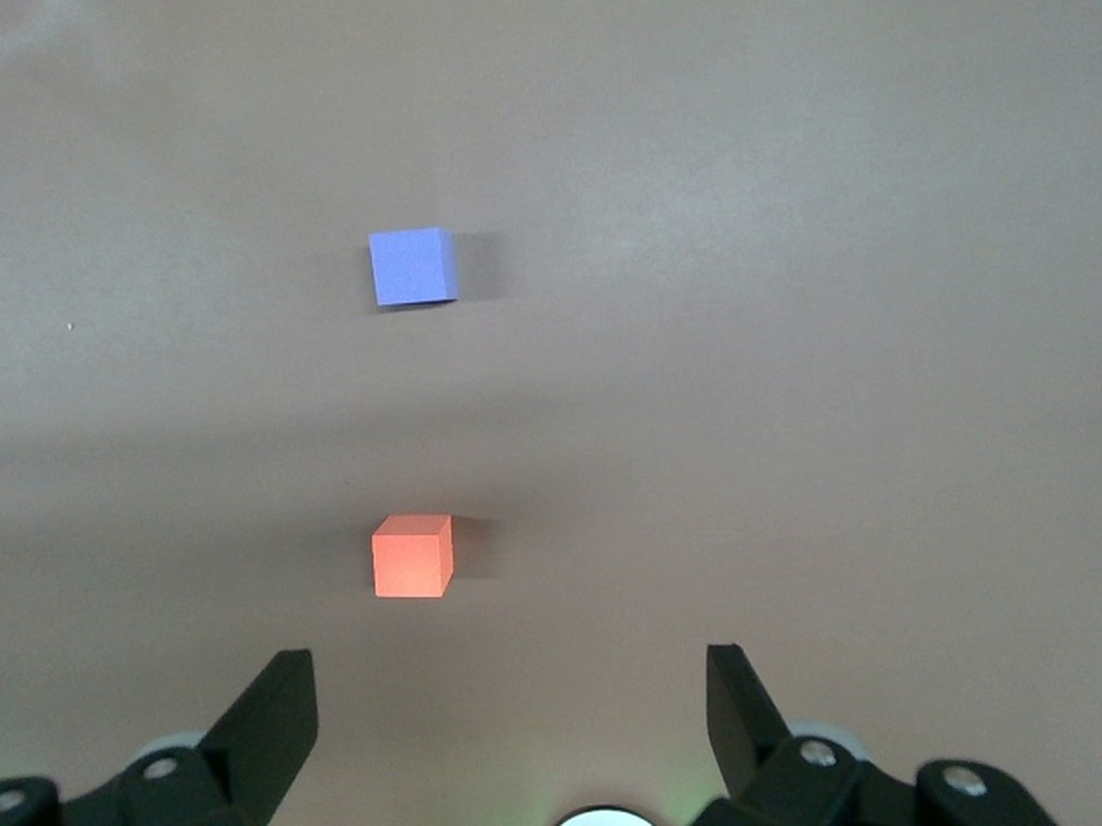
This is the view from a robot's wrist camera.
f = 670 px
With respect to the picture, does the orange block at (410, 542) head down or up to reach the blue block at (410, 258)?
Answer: up
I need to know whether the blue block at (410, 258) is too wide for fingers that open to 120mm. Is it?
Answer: no
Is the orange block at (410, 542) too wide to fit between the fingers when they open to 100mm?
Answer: no
